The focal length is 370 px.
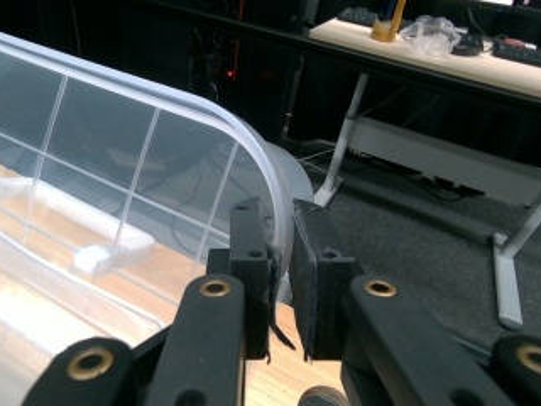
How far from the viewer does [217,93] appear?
1.807 meters

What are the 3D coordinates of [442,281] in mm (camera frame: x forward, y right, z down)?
(1387, 626, 288)

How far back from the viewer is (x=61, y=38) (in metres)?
1.160

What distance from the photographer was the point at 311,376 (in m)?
0.324

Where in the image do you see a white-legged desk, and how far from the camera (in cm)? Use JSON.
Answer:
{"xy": [479, 76], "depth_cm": 86.1}

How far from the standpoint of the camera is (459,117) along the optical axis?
1.607 metres

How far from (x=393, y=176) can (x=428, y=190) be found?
179mm

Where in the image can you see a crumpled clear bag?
(435, 32)

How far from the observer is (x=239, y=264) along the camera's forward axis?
0.079 metres

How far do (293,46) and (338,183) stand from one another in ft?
3.012

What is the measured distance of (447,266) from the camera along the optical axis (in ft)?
4.779

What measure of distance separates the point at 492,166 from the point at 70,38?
1.553 meters

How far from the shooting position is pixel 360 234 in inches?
60.01

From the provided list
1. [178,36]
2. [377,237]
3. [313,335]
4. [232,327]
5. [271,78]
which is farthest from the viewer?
[271,78]

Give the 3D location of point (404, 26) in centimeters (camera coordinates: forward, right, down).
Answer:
(120.0, 42.8, -56.6)

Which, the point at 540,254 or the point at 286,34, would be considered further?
the point at 540,254

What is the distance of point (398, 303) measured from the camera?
6.8 cm

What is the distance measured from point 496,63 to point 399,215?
78.0 cm

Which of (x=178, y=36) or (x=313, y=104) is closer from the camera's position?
(x=178, y=36)
